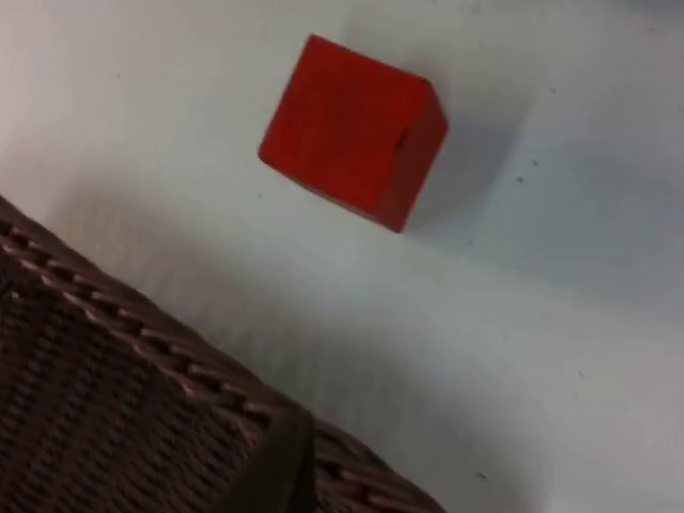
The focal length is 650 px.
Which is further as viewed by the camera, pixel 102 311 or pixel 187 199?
pixel 187 199

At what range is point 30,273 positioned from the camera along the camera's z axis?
0.240 meters

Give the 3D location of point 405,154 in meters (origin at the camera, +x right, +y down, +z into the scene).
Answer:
(0.022, -0.042, 0.225)

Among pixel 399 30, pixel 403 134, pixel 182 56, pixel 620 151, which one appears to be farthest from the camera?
pixel 182 56

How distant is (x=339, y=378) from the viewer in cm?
26.6

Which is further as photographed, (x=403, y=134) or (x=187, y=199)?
(x=187, y=199)

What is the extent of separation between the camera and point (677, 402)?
23.0 centimetres

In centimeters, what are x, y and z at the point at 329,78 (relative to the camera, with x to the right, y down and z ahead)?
(-0.4, -6.9, 22.9)

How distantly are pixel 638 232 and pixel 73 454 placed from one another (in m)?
0.248

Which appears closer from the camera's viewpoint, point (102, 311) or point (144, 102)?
point (102, 311)

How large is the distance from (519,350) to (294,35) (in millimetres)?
164

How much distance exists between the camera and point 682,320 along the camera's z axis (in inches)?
9.13

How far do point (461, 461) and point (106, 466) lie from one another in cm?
15.0

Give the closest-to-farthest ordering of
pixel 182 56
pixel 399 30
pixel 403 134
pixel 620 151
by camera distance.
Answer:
pixel 403 134 → pixel 620 151 → pixel 399 30 → pixel 182 56

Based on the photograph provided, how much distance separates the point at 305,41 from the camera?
285mm

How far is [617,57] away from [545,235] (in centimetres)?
7.2

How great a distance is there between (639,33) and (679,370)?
0.410 ft

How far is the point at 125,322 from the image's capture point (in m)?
0.226

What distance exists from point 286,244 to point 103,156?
10.3 cm

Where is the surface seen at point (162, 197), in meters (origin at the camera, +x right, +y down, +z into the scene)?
(-0.081, -0.036, 0.298)

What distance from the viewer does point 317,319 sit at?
27.1cm

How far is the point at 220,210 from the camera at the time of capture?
28.9 cm

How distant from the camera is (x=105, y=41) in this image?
31.4 cm
